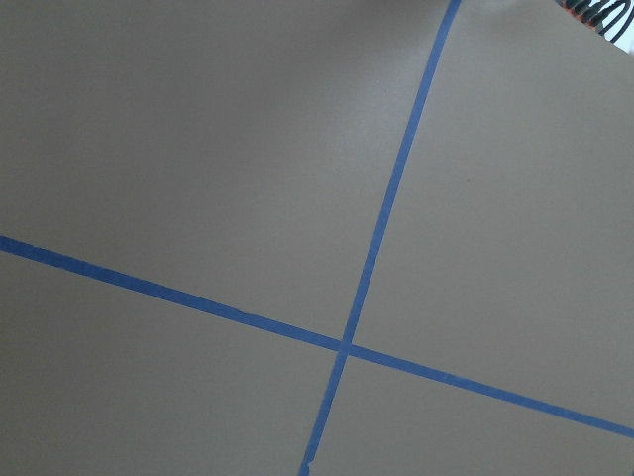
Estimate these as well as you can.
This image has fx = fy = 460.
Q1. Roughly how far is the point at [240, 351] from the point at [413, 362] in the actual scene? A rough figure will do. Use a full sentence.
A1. Between the point at [240, 351] and the point at [413, 362], the distance is 162 mm.

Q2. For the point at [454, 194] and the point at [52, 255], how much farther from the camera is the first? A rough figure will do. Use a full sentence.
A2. Along the depth axis, the point at [454, 194] lies beyond the point at [52, 255] by 109 mm.

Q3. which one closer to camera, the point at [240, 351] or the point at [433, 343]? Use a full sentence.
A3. The nearer to the camera, of the point at [240, 351] and the point at [433, 343], is the point at [240, 351].

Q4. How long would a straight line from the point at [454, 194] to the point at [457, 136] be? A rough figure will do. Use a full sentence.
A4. The segment joining the point at [454, 194] and the point at [457, 136] has a length of 56 mm.

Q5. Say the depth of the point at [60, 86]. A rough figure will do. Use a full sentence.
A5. The scene depth at the point at [60, 86] is 333 mm.

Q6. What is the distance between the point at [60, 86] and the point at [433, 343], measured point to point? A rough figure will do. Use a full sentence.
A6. As the crow flies, the point at [60, 86] to the point at [433, 343] is 375 mm.

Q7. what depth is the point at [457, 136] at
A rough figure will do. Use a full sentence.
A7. The estimated depth of the point at [457, 136] from the camera is 441 mm.

